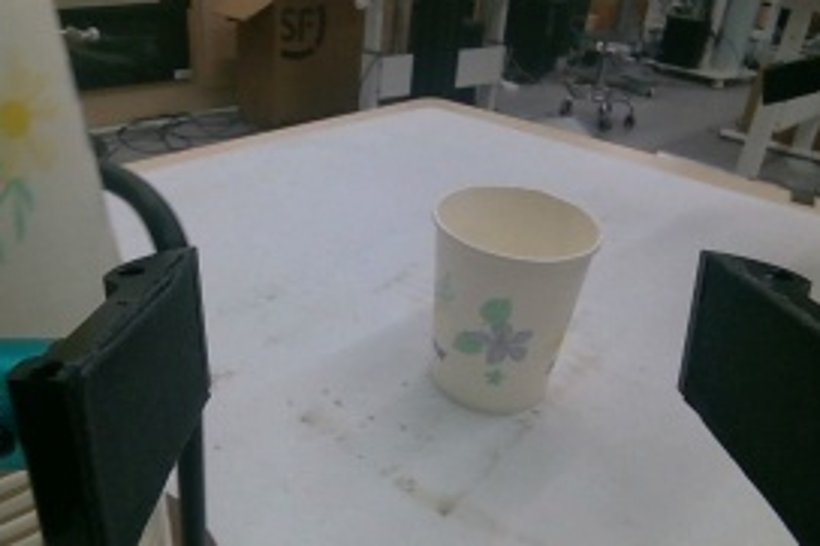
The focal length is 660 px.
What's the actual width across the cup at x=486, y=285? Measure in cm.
About 5.5 centimetres.
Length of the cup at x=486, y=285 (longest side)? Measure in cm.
9.9 centimetres, roughly.
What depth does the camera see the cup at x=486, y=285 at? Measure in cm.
Maybe 24.8 centimetres.
